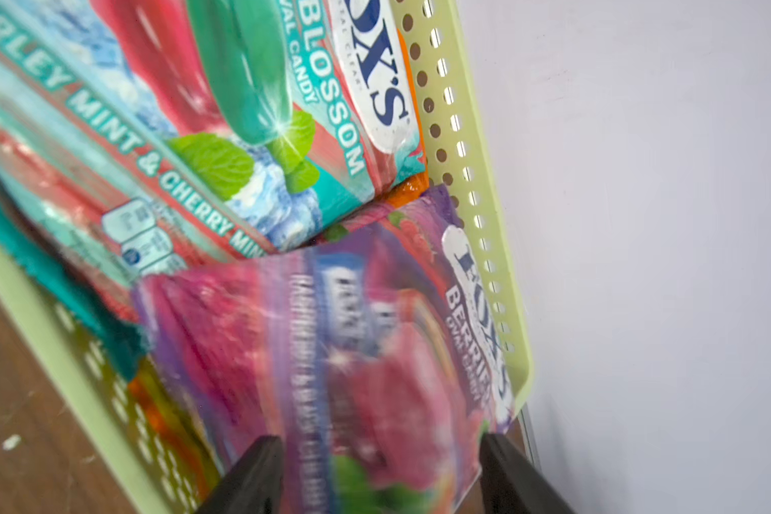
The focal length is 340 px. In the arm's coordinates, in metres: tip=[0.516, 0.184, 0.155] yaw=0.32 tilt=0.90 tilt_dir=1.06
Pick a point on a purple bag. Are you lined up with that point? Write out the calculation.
Purple bag: at (339, 334)
Spot straight below the gripper: (312, 428)
Error right in the image ≈ 0.009 m
Error up in the image ≈ 0.028 m
Image right, in the arm's axes = (cos(yaw), sin(yaw)) = (cos(0.32), sin(0.32)) = (0.949, 0.315)
Image up, in the arm's axes = (-sin(yaw), cos(yaw)) = (-0.315, 0.949)
Move = error right * image right + error up * image up = 0.009 * (0.949, 0.315) + 0.028 * (-0.315, 0.949) = (0.000, 0.029) m
Goal = tip + move = (0.516, 0.184) + (0.000, 0.029) = (0.516, 0.213) m
Distance to move = sqrt(0.000^2 + 0.029^2) = 0.029 m
Lined up (within 0.02 m)? 0.029 >= 0.02, so no
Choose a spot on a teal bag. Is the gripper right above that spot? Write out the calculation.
Teal bag: at (181, 114)
Spot straight below the gripper: (312, 428)
Error right in the image ≈ -0.042 m
Error up in the image ≈ 0.093 m
Image right, in the arm's axes = (cos(yaw), sin(yaw)) = (cos(0.32), sin(0.32)) = (0.949, 0.315)
Image up, in the arm's axes = (-sin(yaw), cos(yaw)) = (-0.315, 0.949)
Move = error right * image right + error up * image up = -0.042 * (0.949, 0.315) + 0.093 * (-0.315, 0.949) = (-0.069, 0.075) m
Goal = tip + move = (0.516, 0.184) + (-0.069, 0.075) = (0.447, 0.259) m
Distance to move = sqrt((-0.069)^2 + 0.075^2) = 0.102 m
Lined up (within 0.02 m)? 0.102 >= 0.02, so no
